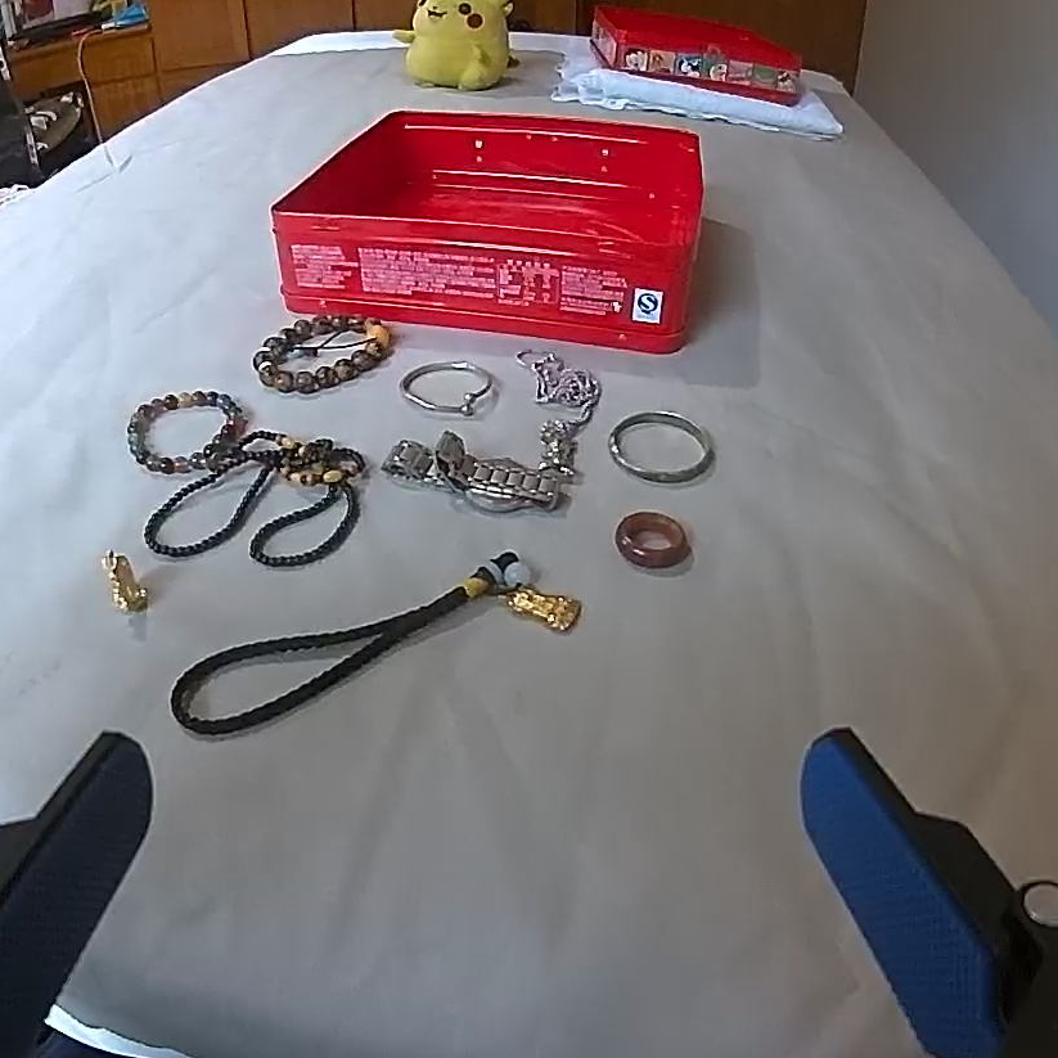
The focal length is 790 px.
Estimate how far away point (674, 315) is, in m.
0.414
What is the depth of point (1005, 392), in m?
0.418
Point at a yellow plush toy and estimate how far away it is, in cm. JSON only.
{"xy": [457, 36], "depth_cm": 81.5}
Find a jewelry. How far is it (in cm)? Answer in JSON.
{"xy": [642, 419], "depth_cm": 38.4}
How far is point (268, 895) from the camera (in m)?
0.218
